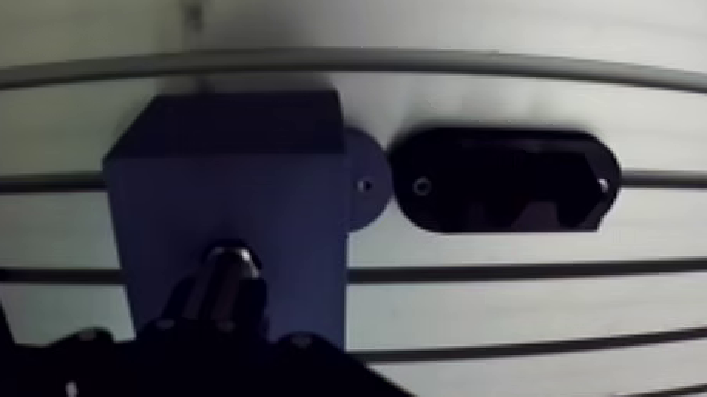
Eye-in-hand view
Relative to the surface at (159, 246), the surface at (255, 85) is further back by 5 centimetres.
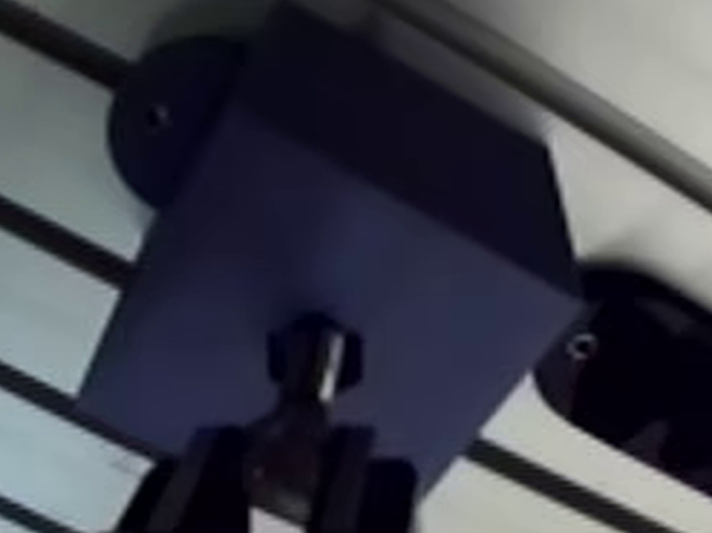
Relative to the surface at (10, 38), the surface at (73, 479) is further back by 7 centimetres.
